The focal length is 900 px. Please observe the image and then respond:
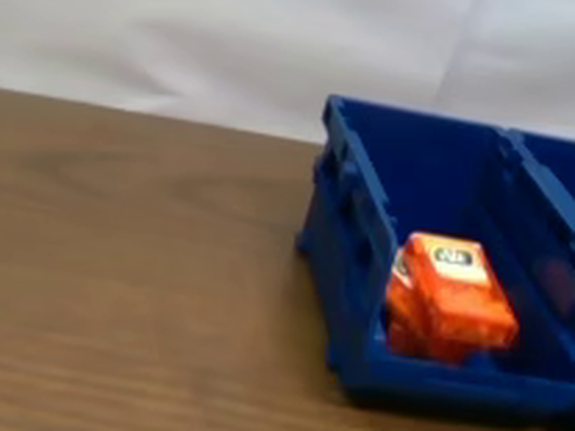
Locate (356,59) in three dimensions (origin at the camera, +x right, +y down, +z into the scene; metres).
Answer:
(0.042, -0.099, 0.599)

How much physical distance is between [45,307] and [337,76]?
0.926 ft

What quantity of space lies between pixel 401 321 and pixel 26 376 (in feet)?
0.547

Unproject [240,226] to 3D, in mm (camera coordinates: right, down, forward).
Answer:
(-28, 6, 509)

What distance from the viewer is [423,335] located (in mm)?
407

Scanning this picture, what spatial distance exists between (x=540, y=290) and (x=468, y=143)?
100mm

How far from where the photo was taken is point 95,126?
0.570 meters

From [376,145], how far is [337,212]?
0.073 metres

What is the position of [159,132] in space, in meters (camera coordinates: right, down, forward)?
(-0.085, -0.055, 0.590)

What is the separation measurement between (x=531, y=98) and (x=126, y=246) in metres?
0.308

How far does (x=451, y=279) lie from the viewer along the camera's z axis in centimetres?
41.5

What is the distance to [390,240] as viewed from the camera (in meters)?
0.370

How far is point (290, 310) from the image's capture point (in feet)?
1.470

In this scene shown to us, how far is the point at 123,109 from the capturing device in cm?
59.8

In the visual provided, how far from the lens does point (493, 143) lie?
49.4 cm

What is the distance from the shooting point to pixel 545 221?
1.433 feet

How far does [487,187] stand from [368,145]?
6.4cm

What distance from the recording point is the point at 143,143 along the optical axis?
56.6cm
